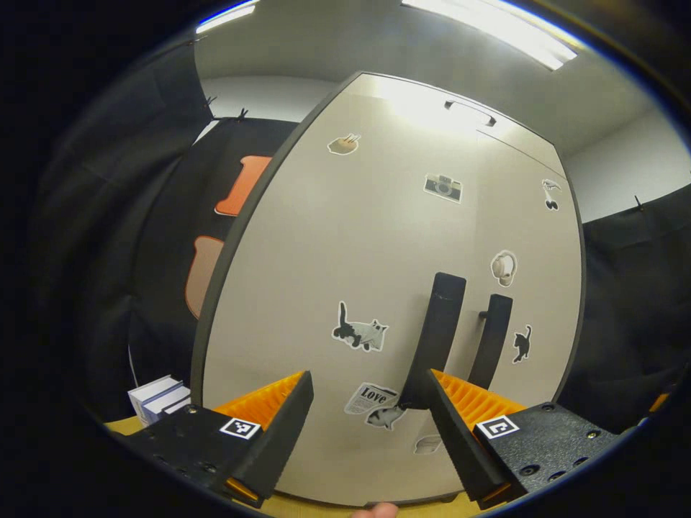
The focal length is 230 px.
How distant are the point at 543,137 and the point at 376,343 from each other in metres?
0.676

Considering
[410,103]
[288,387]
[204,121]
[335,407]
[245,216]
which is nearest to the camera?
[288,387]

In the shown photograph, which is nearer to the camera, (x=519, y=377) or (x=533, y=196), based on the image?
(x=519, y=377)

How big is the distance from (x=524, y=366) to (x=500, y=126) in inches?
21.04

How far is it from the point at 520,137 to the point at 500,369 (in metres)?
0.529

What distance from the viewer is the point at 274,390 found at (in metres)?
0.112

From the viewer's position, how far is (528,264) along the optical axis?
0.816ft

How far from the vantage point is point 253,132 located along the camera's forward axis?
2.978 ft

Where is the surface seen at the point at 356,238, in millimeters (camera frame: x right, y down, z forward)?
(12, -25, 249)

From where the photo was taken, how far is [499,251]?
0.252m

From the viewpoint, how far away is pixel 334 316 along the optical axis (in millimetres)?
223

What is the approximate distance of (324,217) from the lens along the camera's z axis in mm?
255

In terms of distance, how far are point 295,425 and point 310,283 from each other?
0.517ft

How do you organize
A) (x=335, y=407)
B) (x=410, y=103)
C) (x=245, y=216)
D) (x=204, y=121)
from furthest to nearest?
(x=204, y=121)
(x=410, y=103)
(x=245, y=216)
(x=335, y=407)

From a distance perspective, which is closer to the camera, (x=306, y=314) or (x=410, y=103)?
(x=306, y=314)

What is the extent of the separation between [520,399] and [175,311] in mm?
974

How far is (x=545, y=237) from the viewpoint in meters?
0.263

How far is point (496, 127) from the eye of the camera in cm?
33.7

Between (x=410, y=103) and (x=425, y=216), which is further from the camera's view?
(x=410, y=103)

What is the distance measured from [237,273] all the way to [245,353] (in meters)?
0.098

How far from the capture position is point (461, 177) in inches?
11.17

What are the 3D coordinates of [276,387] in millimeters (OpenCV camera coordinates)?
(-45, 88, 116)

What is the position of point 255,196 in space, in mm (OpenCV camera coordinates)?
(-114, -88, 263)
